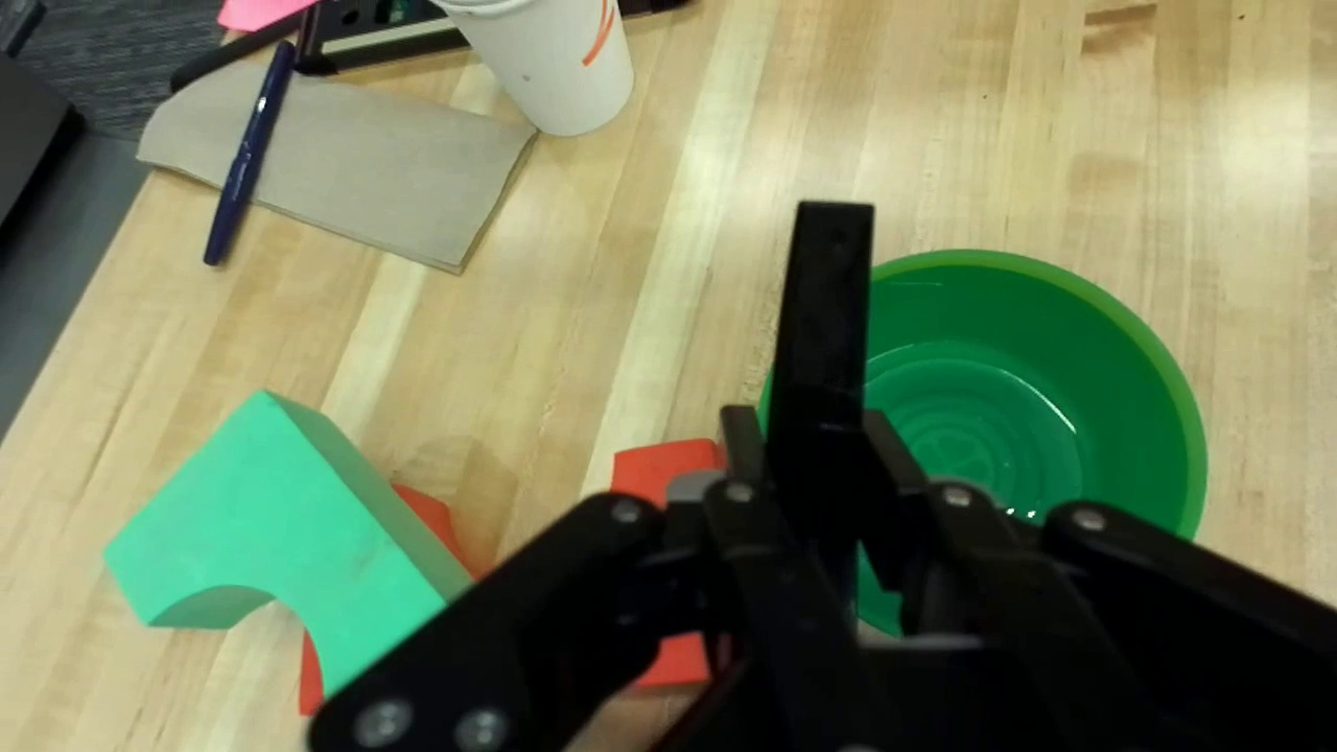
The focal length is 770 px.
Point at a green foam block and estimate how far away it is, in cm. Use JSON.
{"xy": [276, 520], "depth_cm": 24.3}
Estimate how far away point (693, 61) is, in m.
0.369
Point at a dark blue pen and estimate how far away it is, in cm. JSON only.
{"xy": [243, 173], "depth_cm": 40.6}
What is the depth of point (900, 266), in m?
0.247
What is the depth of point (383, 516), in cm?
24.3
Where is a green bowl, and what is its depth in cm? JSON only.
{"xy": [1028, 388], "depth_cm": 26.0}
